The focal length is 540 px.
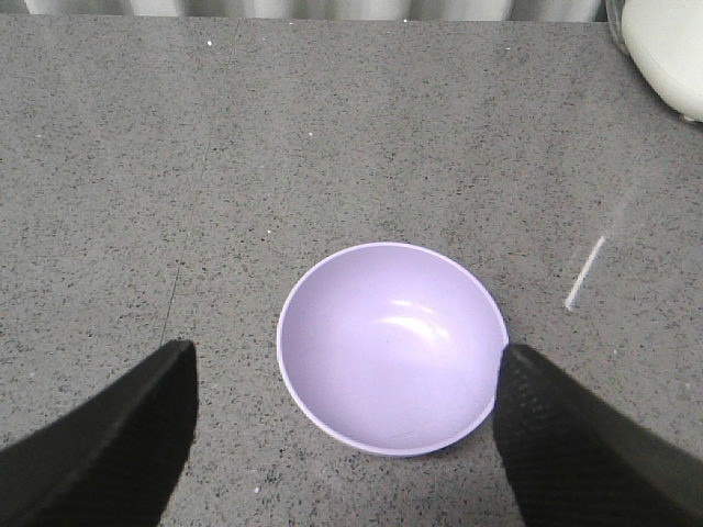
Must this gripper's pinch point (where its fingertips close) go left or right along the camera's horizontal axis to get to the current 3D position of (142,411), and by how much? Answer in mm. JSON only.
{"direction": "left", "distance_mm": 34}

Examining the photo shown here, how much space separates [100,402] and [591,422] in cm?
7.8

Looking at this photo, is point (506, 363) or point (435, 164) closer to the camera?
point (506, 363)

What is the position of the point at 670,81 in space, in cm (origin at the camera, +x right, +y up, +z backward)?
(28.9, 15.0, -49.9)

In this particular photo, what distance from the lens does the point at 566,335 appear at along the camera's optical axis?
38.5cm

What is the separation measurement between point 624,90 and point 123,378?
578 mm

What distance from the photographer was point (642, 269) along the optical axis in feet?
1.376

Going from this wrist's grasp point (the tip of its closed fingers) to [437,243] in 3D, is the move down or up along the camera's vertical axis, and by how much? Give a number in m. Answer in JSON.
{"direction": "up", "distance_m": 0.033}

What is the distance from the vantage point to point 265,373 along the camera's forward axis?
0.364 metres

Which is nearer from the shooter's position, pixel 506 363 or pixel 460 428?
pixel 506 363

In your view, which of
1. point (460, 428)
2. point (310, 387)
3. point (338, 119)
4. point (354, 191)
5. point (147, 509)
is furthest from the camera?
point (338, 119)

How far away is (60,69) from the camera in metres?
0.563

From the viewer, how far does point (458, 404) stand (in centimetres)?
32.4

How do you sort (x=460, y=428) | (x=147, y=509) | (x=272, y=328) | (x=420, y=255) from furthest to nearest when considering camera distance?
(x=272, y=328) > (x=420, y=255) > (x=460, y=428) > (x=147, y=509)

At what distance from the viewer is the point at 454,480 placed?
32.5cm

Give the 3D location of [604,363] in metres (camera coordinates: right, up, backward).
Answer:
(0.171, -0.079, -0.372)

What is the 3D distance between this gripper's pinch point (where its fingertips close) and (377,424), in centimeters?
22.1

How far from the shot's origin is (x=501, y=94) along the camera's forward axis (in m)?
0.546

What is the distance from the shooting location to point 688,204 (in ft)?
1.507

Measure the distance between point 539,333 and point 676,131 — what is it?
0.273 meters

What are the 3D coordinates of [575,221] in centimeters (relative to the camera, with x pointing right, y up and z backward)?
(18.2, 2.1, -44.7)

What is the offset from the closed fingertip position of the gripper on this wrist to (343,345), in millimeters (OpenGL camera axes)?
(-5, -34, -239)

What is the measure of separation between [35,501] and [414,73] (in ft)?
1.822

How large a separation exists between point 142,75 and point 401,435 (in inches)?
17.43

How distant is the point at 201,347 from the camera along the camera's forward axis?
37.7 cm

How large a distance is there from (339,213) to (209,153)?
5.43 inches
